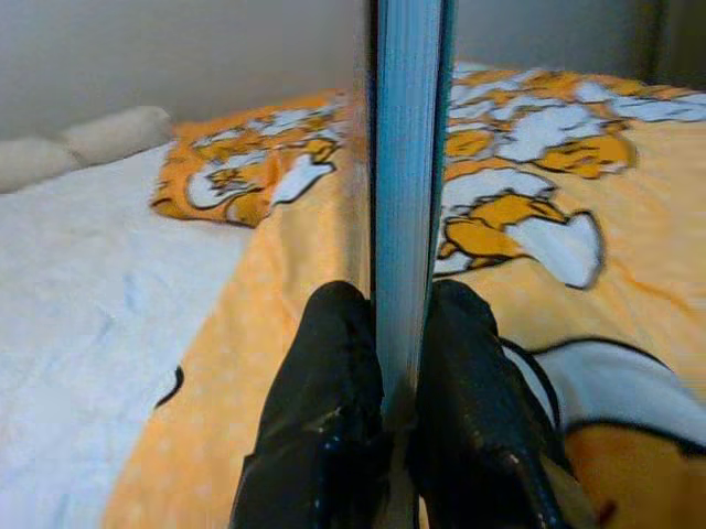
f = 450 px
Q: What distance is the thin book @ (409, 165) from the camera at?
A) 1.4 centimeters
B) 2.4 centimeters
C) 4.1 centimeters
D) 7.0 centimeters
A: D) 7.0 centimeters
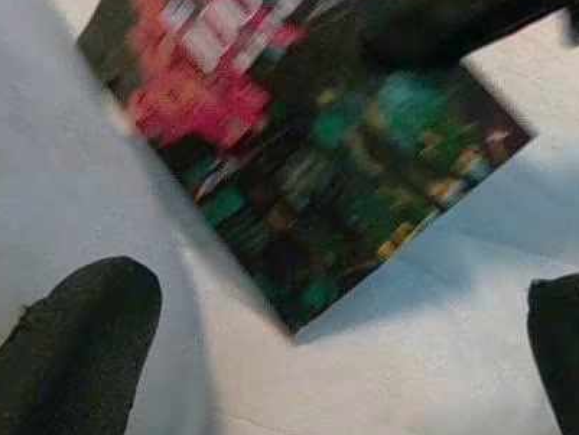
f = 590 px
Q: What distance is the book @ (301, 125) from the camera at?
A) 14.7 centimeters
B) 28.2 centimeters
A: B) 28.2 centimeters
